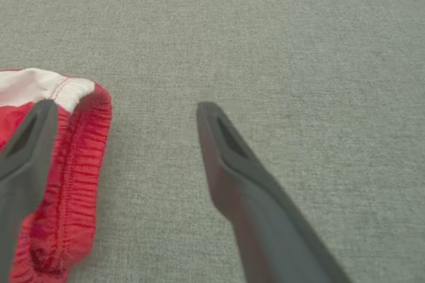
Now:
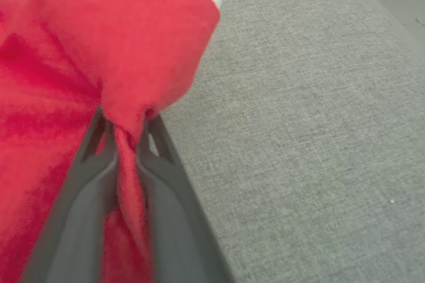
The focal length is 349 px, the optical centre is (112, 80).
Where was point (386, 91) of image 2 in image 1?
out of view
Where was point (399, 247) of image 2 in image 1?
out of view
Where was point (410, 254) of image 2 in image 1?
out of view
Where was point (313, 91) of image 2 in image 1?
out of view
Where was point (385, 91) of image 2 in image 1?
out of view
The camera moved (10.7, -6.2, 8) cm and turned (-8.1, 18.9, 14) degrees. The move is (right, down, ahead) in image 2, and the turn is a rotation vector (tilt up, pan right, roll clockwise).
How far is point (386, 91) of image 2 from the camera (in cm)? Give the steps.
Same point in image 1: out of view, so can't triangulate
Depth ≈ 17.5 cm
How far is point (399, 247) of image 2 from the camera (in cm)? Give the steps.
Same point in image 1: out of view, so can't triangulate
Depth ≈ 13.1 cm
